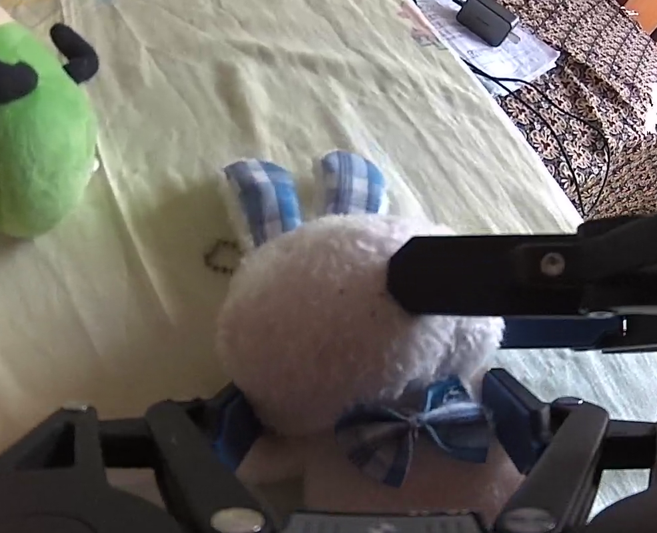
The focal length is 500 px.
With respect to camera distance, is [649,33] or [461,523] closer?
[461,523]

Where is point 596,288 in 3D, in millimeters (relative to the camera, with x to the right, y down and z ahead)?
(53, 5, 88)

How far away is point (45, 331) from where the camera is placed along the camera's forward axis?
0.151 meters

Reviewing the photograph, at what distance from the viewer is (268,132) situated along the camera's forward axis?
0.218 meters

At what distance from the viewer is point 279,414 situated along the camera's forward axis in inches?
4.82

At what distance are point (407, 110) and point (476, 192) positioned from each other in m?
0.058

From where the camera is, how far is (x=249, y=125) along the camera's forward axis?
0.217m

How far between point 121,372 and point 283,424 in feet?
0.210

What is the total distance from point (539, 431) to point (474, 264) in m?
0.040

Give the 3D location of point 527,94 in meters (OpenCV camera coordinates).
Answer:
(0.228, -0.202, 0.522)

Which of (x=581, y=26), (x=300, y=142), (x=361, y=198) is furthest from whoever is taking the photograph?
(x=581, y=26)

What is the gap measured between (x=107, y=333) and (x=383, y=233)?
101 mm

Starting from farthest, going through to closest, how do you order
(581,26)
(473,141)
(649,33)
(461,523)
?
1. (649,33)
2. (581,26)
3. (473,141)
4. (461,523)

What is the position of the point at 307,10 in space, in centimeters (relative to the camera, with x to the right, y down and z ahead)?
(-1.6, -15.5, 27.3)

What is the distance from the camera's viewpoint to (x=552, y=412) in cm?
9.7

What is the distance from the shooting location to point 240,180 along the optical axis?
17.7 cm

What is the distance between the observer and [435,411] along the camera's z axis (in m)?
0.118

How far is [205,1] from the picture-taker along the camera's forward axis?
0.829 ft

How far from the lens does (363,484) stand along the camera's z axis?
126 mm

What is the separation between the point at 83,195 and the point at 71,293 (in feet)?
0.137

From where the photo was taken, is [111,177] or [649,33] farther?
[649,33]

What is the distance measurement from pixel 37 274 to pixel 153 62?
121 mm

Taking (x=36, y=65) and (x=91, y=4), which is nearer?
(x=36, y=65)
